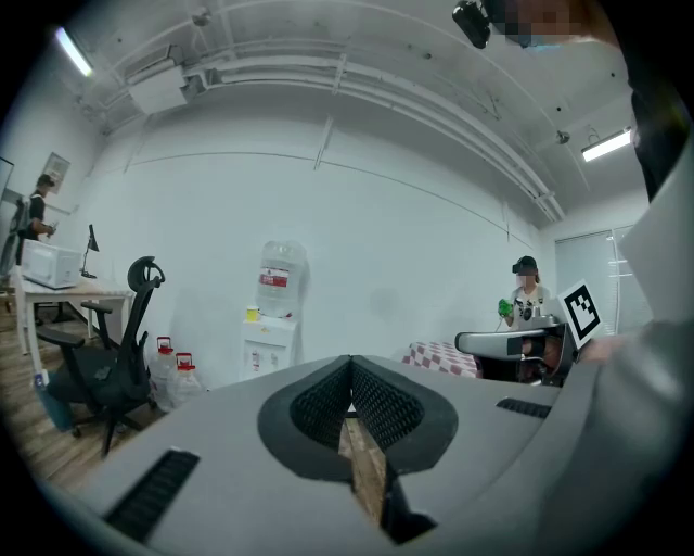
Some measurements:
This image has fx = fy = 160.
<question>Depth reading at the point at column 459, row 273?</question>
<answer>1.43 m</answer>
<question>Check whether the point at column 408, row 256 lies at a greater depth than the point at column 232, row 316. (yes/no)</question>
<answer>yes</answer>
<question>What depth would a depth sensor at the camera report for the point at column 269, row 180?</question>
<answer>1.16 m</answer>
